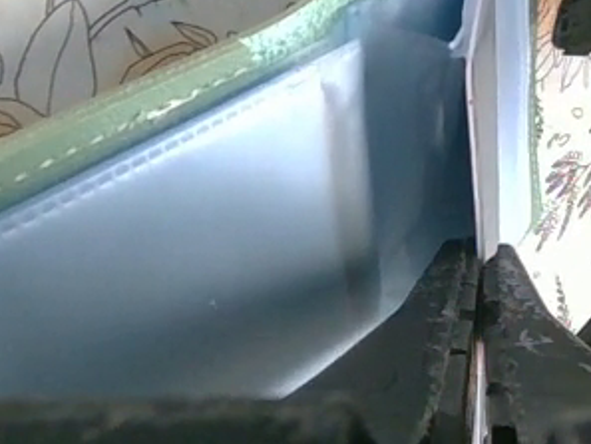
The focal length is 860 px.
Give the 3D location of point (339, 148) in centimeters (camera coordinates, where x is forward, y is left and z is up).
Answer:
(14.5, -0.8, 1.2)

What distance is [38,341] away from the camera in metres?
0.128

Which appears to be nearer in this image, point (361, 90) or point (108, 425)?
point (108, 425)

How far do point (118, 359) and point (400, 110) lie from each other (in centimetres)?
6.1

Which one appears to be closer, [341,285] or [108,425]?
[108,425]

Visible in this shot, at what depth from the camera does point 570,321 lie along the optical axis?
24.8 centimetres

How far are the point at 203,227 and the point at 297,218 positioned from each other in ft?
0.055

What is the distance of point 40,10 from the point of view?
145 mm

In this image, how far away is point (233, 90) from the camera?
0.131 metres

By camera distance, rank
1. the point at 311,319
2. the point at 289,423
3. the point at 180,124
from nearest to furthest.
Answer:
1. the point at 289,423
2. the point at 180,124
3. the point at 311,319

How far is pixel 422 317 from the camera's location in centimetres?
10.5

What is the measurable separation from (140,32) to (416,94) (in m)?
0.049

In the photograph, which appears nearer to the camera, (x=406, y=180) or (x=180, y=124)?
(x=180, y=124)

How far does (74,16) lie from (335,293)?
0.063m

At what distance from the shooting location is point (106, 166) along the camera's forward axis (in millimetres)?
125

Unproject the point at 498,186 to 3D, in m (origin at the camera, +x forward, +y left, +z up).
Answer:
(0.169, -0.041, 0.007)

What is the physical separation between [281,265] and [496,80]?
56 millimetres

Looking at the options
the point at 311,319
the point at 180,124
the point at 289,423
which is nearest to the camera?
the point at 289,423

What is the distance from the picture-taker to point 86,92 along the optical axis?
0.151m

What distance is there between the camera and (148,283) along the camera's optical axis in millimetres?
134

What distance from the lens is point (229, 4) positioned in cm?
16.5

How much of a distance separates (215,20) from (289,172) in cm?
4.0

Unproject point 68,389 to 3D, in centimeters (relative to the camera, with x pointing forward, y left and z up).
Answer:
(13.2, 3.0, -2.3)
